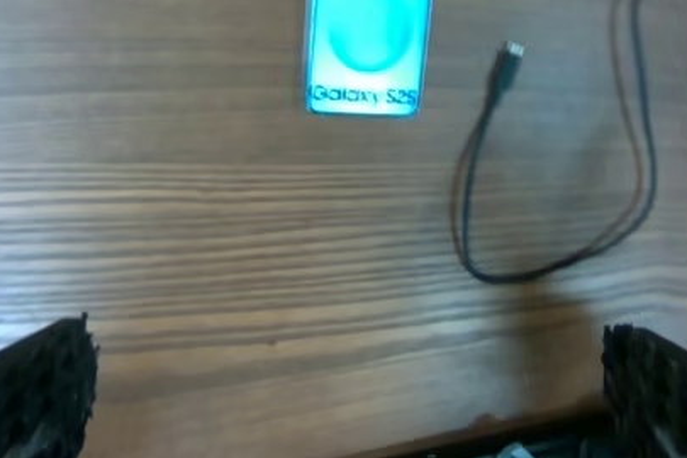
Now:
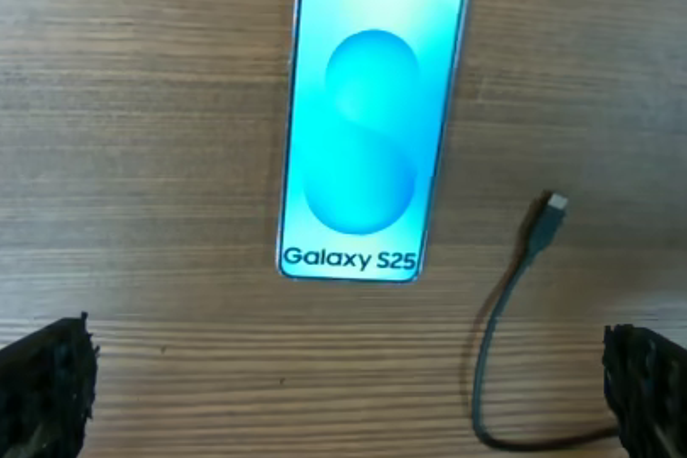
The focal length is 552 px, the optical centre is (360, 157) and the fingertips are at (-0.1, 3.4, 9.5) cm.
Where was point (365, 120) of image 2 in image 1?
out of view
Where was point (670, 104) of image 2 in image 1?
out of view
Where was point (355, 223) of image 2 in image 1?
[368, 62]
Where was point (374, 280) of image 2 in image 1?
[384, 115]
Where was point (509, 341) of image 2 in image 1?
[486, 179]
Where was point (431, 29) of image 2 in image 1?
out of view
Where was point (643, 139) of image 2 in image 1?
[569, 2]
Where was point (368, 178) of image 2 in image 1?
[377, 24]
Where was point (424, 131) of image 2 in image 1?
out of view
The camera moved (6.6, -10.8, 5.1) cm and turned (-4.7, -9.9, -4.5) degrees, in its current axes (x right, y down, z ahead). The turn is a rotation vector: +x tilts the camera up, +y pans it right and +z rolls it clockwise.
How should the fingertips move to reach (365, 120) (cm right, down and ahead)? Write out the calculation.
Match in image 1: out of view, so can't triangulate
Estimated depth: about 24.2 cm
Right of the camera = (x - centre x) * depth / focal length = (365 - 360) * 24.2 / 552 = 0.2 cm
Down from the camera = (y - centre y) * depth / focal length = (120 - 157) * 24.2 / 552 = -1.6 cm
From the fingertips = (right, down, depth) - fingertips = (0.2, -1.6, 24.2) - (-0.1, 3.4, 9.5) = (0.3, -5.0, 14.7) cm
Between the fingers? no
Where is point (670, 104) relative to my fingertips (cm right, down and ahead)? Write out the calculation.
Match in image 1: out of view, so can't triangulate
Estimated depth: about 26.9 cm
Right of the camera: about 15.3 cm
Down from the camera: about -2.6 cm
From the fingertips = (right, down, depth) - fingertips = (15.3, -2.6, 26.9) - (-0.1, 3.4, 9.5) = (15.4, -6.0, 17.4) cm
Between the fingers? no
